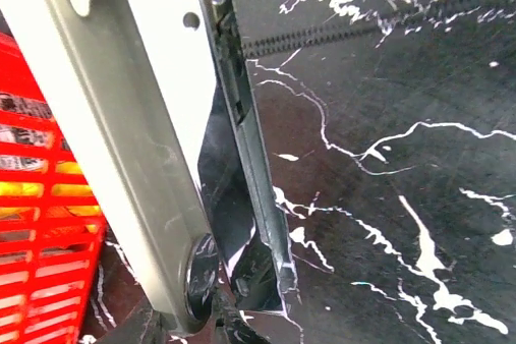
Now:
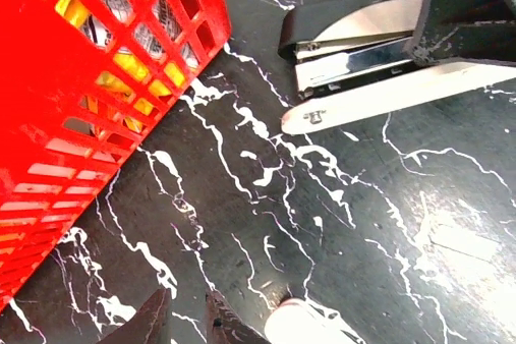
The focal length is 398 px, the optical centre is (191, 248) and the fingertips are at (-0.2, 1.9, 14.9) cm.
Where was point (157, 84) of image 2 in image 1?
[65, 187]
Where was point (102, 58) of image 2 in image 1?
out of view
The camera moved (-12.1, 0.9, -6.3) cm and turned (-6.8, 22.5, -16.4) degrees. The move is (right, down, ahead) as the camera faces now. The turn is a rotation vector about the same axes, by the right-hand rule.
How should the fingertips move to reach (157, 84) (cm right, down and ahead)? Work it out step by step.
Match in image 1: (65, 187)
Lens distortion: small
Without the rotation = (65, 187) rotated by (6.8, -22.5, 16.4) degrees = (-111, 48)
Parallax in x = -111 - 157 = -268 px
Pixels from centre = -111 - 191 = -302 px
Depth = (focal length * move right - pixels from centre * move ahead) / parallax = (398 * (-12.1) - (-302) * (-6.3)) / (-268) = (-4815.8 - 1902.6) / (-268) = -6718.4 / (-268) = 25.1 cm
Right of the camera = (x - centre x) * depth / focal length = (157 - 191) * 25.1 / 398 = -2.1 cm
Down from the camera = (y - centre y) * depth / focal length = (84 - 248) * 25.1 / 398 = -10.3 cm
From the fingertips = (right, down, depth) - fingertips = (-2.1, -10.3, 25.1) - (-0.2, 1.9, 14.9) = (-1.9, -12.2, 10.2) cm
Between the fingers? no
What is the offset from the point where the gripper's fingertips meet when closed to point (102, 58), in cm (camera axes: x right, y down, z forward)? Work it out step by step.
Match in image 1: out of view, so can't triangulate
Depth by eye ~ 19.0 cm
Right of the camera = (x - centre x) * depth / focal length = (102 - 191) * 19.0 / 398 = -4.2 cm
Down from the camera = (y - centre y) * depth / focal length = (58 - 248) * 19.0 / 398 = -9.1 cm
From the fingertips = (right, down, depth) - fingertips = (-4.2, -9.1, 19.0) - (-0.2, 1.9, 14.9) = (-4.0, -11.0, 4.1) cm
Between the fingers? no
